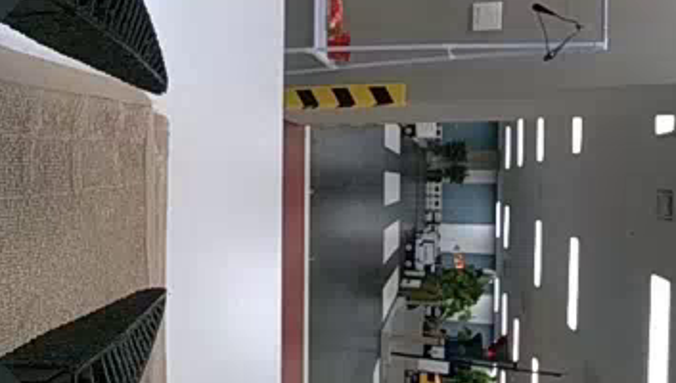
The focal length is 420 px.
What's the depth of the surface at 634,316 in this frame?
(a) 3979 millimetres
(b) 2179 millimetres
(a)

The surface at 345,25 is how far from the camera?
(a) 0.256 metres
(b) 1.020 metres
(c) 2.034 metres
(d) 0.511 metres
(c)

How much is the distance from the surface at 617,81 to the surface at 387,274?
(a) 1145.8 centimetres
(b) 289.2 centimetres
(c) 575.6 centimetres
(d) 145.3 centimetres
(c)

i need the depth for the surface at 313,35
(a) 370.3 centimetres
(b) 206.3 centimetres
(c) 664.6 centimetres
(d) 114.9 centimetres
(b)

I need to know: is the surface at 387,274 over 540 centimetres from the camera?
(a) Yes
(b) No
(a)

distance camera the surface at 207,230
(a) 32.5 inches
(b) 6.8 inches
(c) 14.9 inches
(c)

